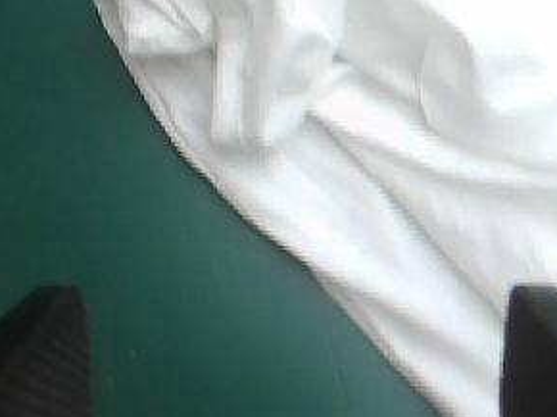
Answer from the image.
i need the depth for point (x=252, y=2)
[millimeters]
It's 363 mm away.

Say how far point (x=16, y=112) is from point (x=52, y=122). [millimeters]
Best guess: 15 mm.

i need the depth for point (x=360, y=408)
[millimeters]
Its depth is about 362 mm.

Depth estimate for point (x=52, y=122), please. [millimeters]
Point (x=52, y=122) sits about 377 mm away.

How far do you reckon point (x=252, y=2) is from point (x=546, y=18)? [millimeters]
I get 120 mm.

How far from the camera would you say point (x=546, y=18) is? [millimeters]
It's roughly 379 mm from the lens.

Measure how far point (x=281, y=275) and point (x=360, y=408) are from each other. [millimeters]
Straight line: 56 mm.

